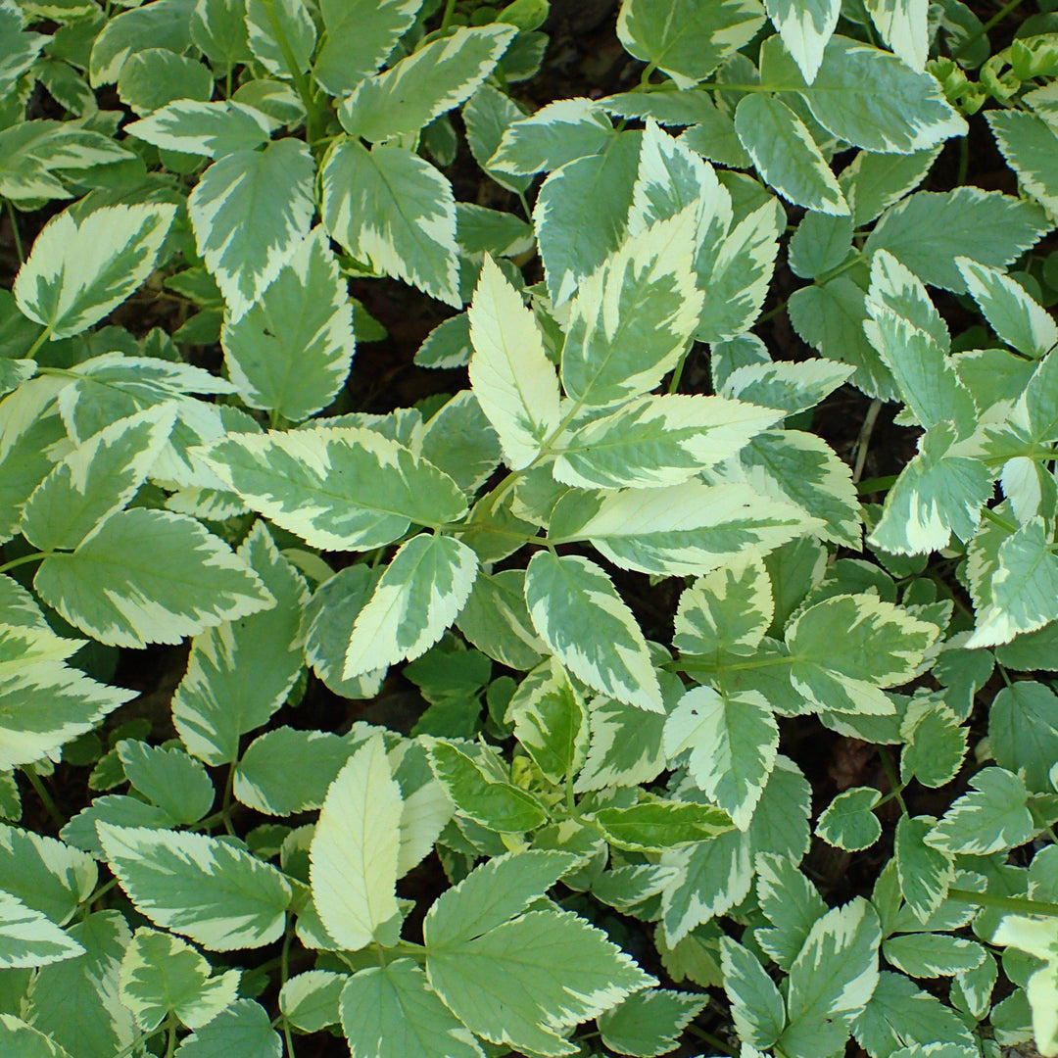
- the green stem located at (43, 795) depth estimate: 39.0 cm
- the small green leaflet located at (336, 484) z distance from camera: 29.5 cm
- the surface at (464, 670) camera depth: 39.0 cm
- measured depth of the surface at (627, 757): 35.0 cm
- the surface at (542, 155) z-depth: 35.9 cm
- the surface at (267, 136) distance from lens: 35.8 cm
